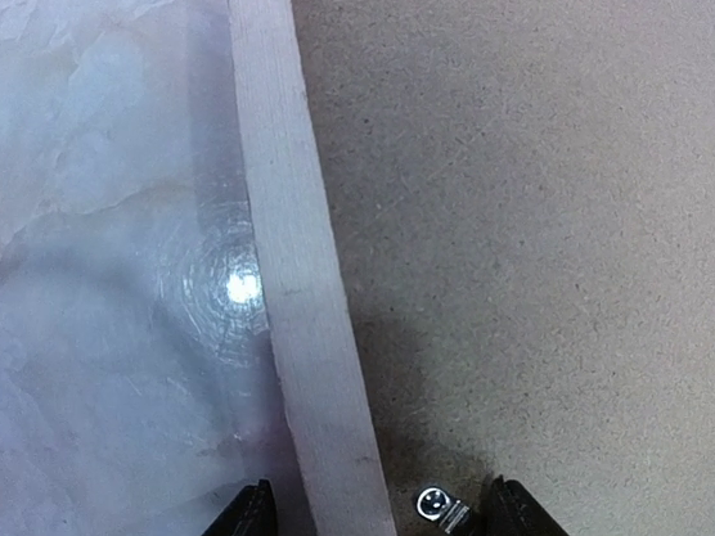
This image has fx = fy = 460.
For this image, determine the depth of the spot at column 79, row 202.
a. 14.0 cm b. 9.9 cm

b

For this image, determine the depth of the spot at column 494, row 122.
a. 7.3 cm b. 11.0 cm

b

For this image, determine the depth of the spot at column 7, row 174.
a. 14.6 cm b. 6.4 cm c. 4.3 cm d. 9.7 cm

d

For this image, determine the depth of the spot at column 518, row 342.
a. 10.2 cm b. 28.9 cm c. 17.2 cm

a

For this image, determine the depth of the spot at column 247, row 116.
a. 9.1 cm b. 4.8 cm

a

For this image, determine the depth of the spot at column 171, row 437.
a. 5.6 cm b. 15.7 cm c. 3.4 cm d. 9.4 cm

d

